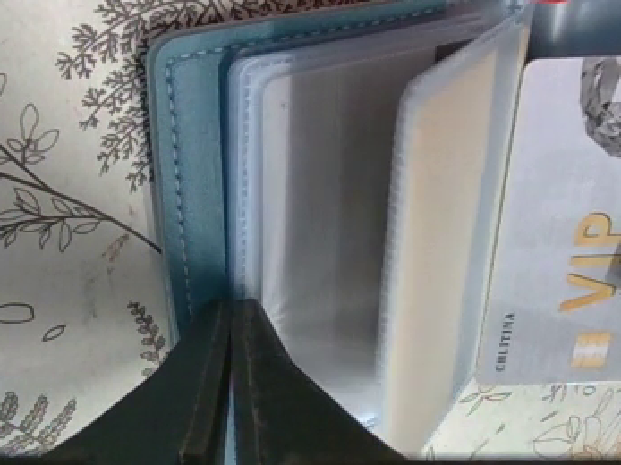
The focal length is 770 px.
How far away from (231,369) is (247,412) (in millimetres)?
22

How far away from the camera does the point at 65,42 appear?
0.370 ft

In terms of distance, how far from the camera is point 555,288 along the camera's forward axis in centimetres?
18.0

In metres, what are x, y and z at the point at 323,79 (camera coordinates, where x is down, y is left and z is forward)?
(-0.027, -0.002, 0.133)

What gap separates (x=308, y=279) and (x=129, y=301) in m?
0.036

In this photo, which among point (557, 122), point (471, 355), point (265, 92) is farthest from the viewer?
point (471, 355)

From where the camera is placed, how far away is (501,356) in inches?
7.38

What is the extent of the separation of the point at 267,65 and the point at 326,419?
0.204 ft

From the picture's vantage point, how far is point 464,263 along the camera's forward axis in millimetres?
165

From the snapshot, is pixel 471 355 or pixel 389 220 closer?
pixel 389 220

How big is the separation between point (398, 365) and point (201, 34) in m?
0.080

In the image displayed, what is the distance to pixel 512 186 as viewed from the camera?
0.541 feet

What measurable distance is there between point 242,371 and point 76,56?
0.054m

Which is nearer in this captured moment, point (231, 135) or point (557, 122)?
point (231, 135)

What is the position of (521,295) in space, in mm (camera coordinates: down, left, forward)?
(14, -47, 180)

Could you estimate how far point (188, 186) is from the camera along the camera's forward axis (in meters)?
0.132

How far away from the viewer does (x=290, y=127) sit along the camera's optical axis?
134 millimetres

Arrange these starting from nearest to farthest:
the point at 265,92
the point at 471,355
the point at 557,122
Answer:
the point at 265,92, the point at 557,122, the point at 471,355

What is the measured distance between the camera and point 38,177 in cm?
11.9

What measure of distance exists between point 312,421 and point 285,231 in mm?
62

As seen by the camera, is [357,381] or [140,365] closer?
[140,365]

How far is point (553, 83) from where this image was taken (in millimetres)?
154

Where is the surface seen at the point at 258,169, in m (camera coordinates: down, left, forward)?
(-0.011, 0.009, 0.133)
